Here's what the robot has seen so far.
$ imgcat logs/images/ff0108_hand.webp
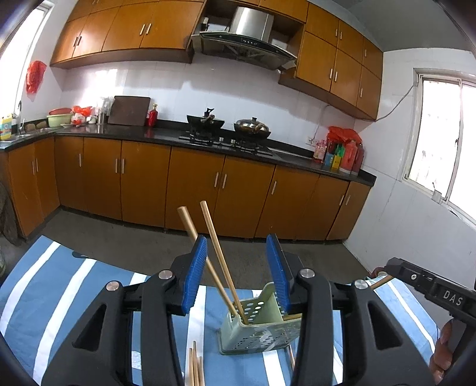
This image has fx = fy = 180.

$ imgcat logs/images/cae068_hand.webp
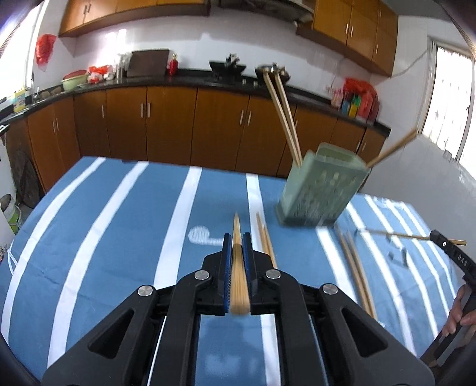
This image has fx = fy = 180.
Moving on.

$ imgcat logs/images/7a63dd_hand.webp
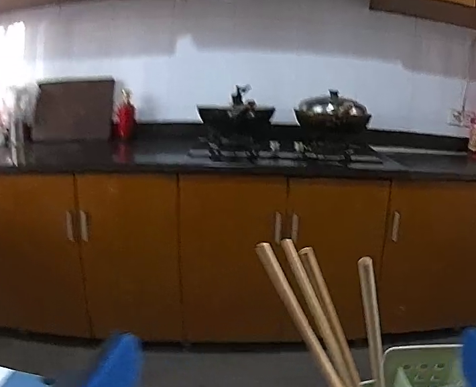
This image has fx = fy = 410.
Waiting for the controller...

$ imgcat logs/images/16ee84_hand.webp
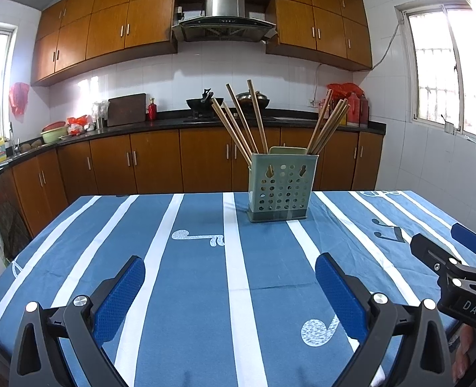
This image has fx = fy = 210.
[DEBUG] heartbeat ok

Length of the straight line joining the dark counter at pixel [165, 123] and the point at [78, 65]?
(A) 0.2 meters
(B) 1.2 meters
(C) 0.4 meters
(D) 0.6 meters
(B) 1.2 meters
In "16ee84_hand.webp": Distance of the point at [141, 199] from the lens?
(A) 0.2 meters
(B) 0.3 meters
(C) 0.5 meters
(C) 0.5 meters
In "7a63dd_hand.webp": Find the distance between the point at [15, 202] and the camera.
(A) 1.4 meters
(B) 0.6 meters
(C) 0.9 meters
(A) 1.4 meters
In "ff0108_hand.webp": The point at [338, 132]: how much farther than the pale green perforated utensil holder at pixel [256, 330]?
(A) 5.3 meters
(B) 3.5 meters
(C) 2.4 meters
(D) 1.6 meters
(D) 1.6 meters
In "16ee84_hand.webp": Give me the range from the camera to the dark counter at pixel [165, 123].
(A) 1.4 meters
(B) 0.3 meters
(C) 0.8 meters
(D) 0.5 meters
(A) 1.4 meters
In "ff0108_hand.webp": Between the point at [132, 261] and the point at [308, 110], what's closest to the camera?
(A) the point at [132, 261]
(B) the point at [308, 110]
(A) the point at [132, 261]
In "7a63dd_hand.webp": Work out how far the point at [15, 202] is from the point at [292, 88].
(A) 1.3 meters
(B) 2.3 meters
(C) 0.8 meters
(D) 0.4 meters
(A) 1.3 meters
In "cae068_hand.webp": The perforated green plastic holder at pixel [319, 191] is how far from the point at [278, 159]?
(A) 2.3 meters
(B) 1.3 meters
(B) 1.3 meters
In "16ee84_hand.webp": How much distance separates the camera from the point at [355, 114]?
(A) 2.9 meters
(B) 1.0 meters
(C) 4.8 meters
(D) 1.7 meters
(D) 1.7 meters
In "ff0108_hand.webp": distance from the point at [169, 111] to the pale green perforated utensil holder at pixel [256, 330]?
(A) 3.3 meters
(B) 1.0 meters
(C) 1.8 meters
(C) 1.8 meters
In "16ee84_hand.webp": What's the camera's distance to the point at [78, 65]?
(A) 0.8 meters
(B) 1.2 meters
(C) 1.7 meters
(B) 1.2 meters
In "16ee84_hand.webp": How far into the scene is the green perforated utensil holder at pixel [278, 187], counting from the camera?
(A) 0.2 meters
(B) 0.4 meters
(B) 0.4 meters
